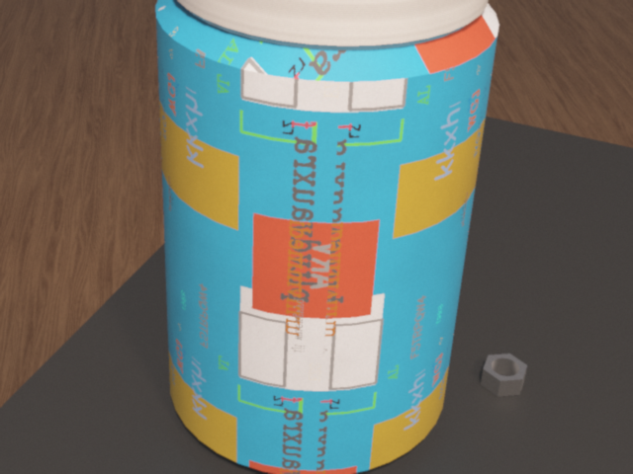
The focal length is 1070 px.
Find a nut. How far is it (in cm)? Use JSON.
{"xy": [505, 368], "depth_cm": 34.9}
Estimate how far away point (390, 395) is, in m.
0.29
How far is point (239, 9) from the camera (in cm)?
23.4
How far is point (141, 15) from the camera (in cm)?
186.9
